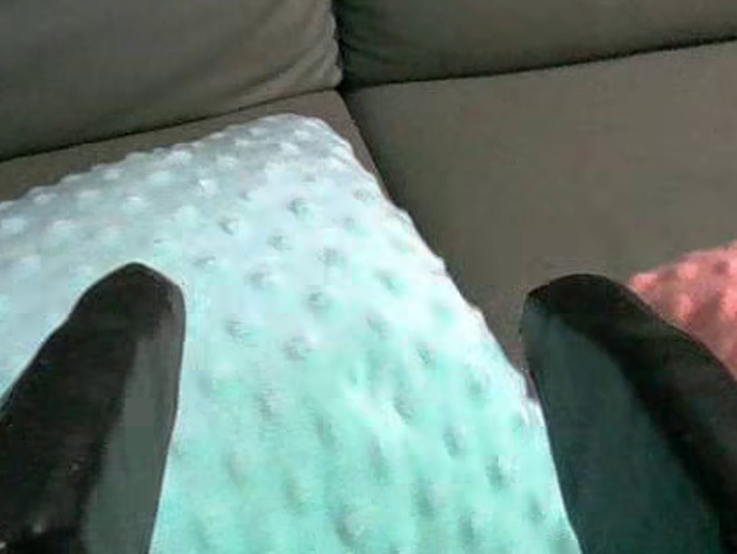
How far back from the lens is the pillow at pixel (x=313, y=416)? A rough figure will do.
20cm
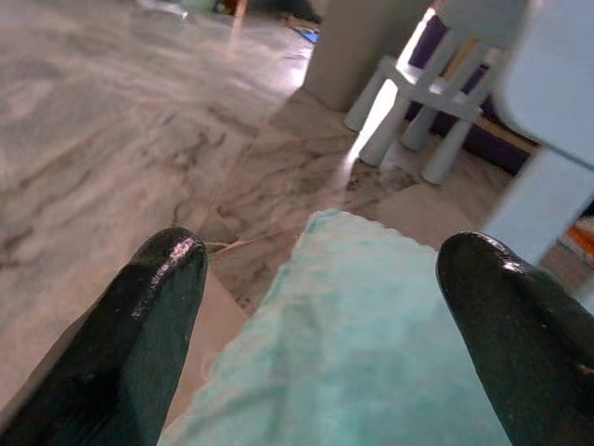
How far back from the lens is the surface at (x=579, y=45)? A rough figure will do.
23cm
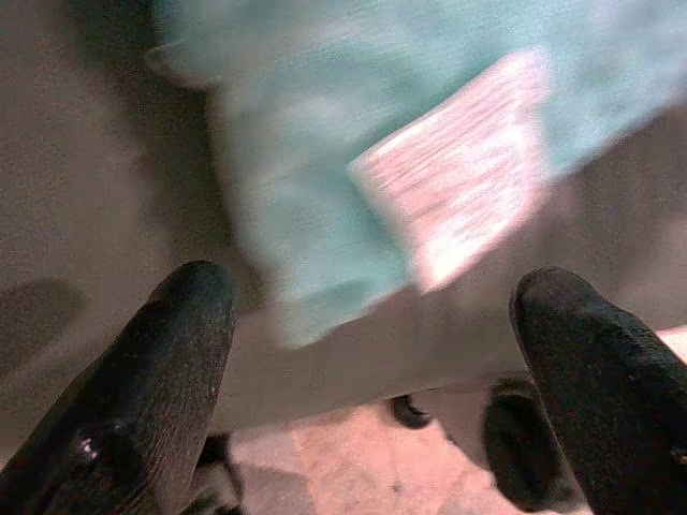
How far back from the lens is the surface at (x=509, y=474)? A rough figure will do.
34cm
